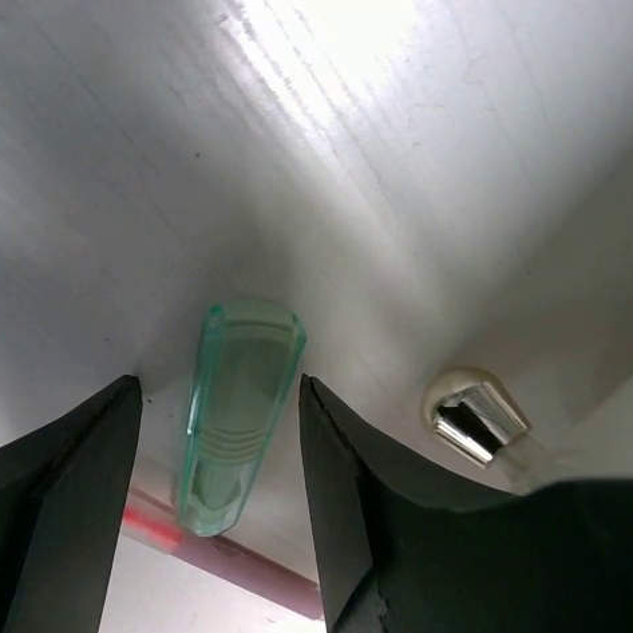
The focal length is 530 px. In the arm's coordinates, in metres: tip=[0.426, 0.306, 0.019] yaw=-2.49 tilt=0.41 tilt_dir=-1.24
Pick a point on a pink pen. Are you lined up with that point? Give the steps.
Pink pen: pixel (241, 569)
Going straight down, the gripper lands at: (219, 387)
Gap right in the picture ≈ 0.008 m
Gap up in the picture ≈ -0.089 m
Picture right, in the arm's axes = (cos(yaw), sin(yaw)) = (cos(-2.49), sin(-2.49)) = (-0.795, -0.606)
Picture up, in the arm's axes = (-sin(yaw), cos(yaw)) = (0.606, -0.795)
Move = gap right × picture right + gap up × picture up = 0.008 × (-0.795, -0.606) + (-0.089) × (0.606, -0.795) = (-0.060, 0.066) m
Goal = tip + move = (0.426, 0.306) + (-0.060, 0.066) = (0.366, 0.372) m
Distance to move = √((-0.060)² + 0.066²) = 0.089 m
Lined up (within 0.02 m)? 0.089 ≥ 0.02, so no
